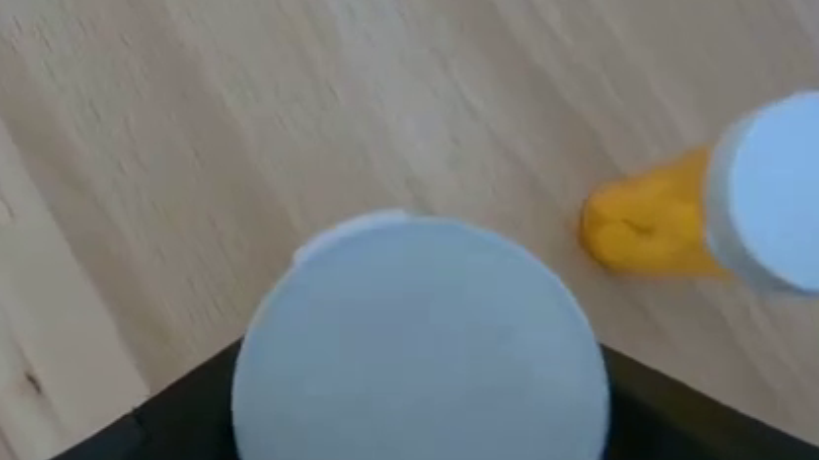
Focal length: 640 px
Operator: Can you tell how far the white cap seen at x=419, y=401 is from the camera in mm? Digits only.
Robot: 74
